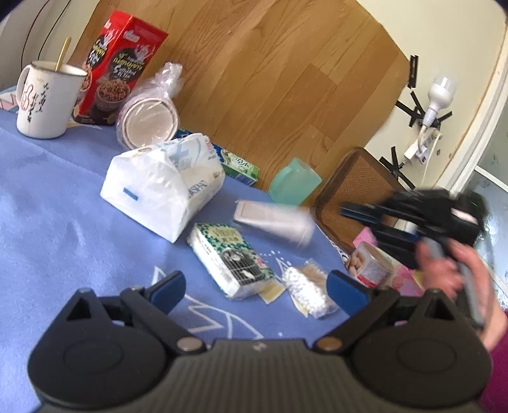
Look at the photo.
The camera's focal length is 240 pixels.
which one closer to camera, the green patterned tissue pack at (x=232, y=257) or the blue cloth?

the blue cloth

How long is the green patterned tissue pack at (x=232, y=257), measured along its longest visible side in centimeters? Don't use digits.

eight centimetres

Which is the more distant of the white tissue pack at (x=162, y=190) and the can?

the can

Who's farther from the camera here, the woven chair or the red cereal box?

the woven chair

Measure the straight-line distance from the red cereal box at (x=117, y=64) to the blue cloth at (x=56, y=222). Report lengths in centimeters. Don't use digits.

twenty-six centimetres

